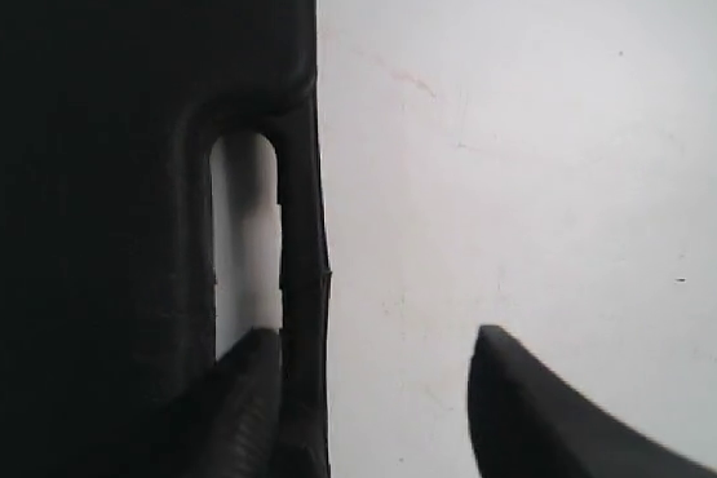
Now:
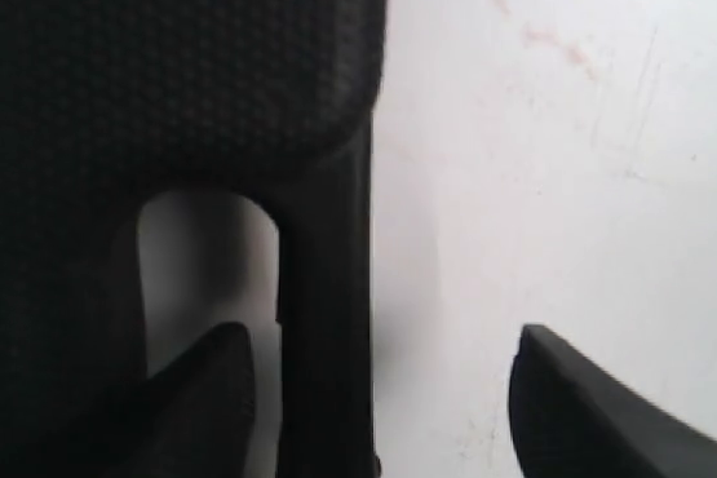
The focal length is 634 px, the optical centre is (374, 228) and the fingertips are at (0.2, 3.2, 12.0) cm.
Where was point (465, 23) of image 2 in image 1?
[363, 70]
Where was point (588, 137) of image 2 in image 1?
[436, 126]
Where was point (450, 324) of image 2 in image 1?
[369, 232]
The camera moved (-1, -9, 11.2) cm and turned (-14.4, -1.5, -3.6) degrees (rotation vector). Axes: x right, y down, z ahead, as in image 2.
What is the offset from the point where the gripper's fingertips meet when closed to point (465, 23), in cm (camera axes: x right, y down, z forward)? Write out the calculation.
Match in image 1: (363, 70)
Lens distortion: small
Without the rotation = (363, 70) rotated by (14.4, 1.5, 3.6) degrees = (396, -115)
Parallax in y = -115 - 23 = -138 px
Pixels from centre = -115 - 228 = -343 px
Depth = (focal length * move down - pixels from centre * move ahead) / parallax = (634 * (-9) - (-343) * 11.2) / (-138) = (-5706 - (-3841.6)) / (-138) = -1864.4 / (-138) = 13.5 cm
Right of the camera = (x - centre x) * depth / focal length = (465 - 374) * 13.5 / 634 = 1.9 cm
Down from the camera = (y - centre y) * depth / focal length = (23 - 228) * 13.5 / 634 = -4.4 cm
Offset = (right, down, depth) - fingertips = (1.9, -4.4, 13.5) - (0.2, 3.2, 12.0) = (1.7, -7.6, 1.5) cm
If I closed now, would that point be between the fingertips? no
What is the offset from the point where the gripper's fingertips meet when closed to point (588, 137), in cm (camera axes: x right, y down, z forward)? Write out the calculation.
Match in image 1: (436, 126)
Lens distortion: small
Without the rotation = (436, 126) rotated by (14.4, 1.5, 3.6) degrees = (470, -44)
Parallax in y = -44 - 137 = -181 px
Pixels from centre = -44 - 228 = -272 px
Depth = (focal length * move down - pixels from centre * move ahead) / parallax = (634 * (-9) - (-272) * 11.2) / (-181) = (-5706 - (-3046.4)) / (-181) = -2659.6 / (-181) = 14.7 cm
Right of the camera = (x - centre x) * depth / focal length = (588 - 374) * 14.7 / 634 = 5.0 cm
Down from the camera = (y - centre y) * depth / focal length = (137 - 228) * 14.7 / 634 = -2.1 cm
Offset = (right, down, depth) - fingertips = (5.0, -2.1, 14.7) - (0.2, 3.2, 12.0) = (4.8, -5.3, 2.7) cm
If I closed now, would that point be between the fingertips? no
